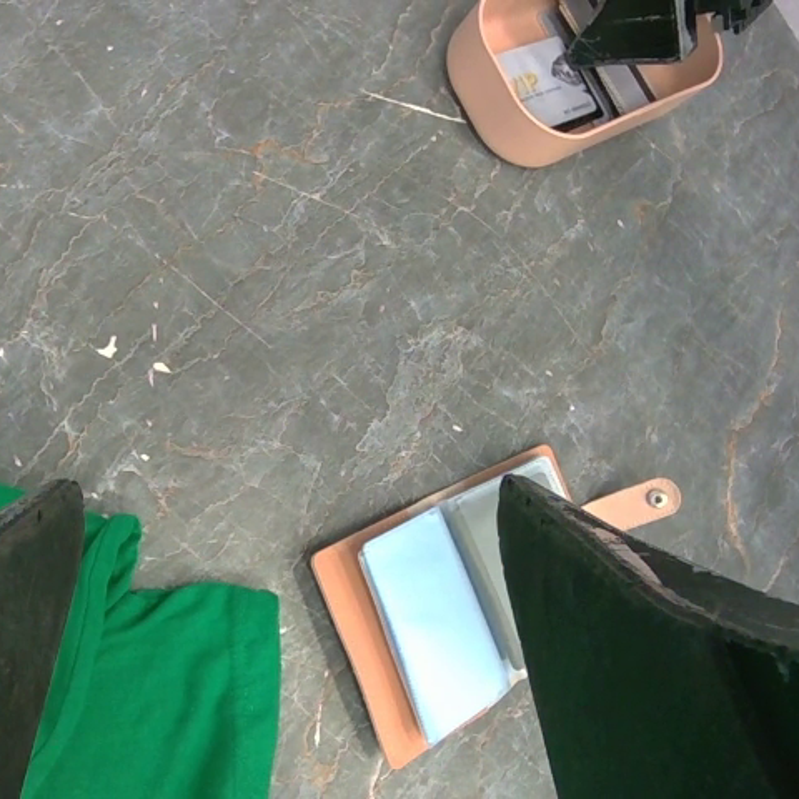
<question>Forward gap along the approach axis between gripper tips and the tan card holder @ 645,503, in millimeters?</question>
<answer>126 millimeters</answer>
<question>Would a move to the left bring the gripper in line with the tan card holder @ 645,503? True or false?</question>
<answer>false</answer>
